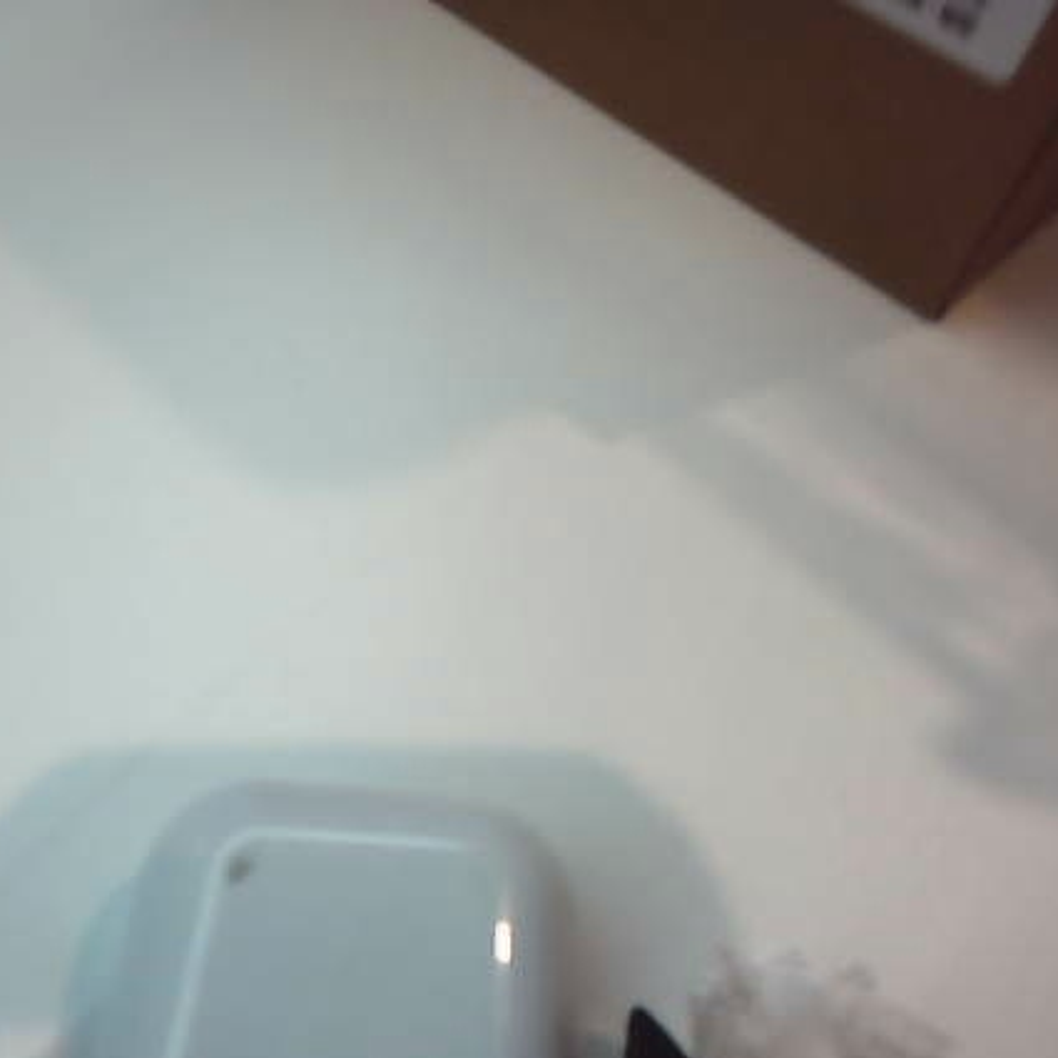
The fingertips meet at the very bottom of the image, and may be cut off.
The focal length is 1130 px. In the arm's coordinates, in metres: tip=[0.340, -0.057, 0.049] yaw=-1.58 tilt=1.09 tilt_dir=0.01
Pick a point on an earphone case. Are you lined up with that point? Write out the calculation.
Earphone case: at (332, 1009)
Going straight down, the gripper lands at: (280, 1056)
Error right in the image ~ 0.005 m
Error up in the image ~ 0.004 m
Image right, in the arm's axes = (cos(yaw), sin(yaw)) = (cos(-1.58), sin(-1.58)) = (-0.009, -1.000)
Image up, in the arm's axes = (-sin(yaw), cos(yaw)) = (1.000, -0.009)
Move = error right * image right + error up * image up = 0.005 * (-0.009, -1.000) + 0.004 * (1.000, -0.009) = (0.004, -0.005) m
Target = tip + move = (0.340, -0.057) + (0.004, -0.005) = (0.344, -0.062) m
Distance to move = sqrt(0.004**2 + (-0.005)**2) = 0.006 m
Lined up (within 0.02 m)? 0.006 < 0.02, so yes
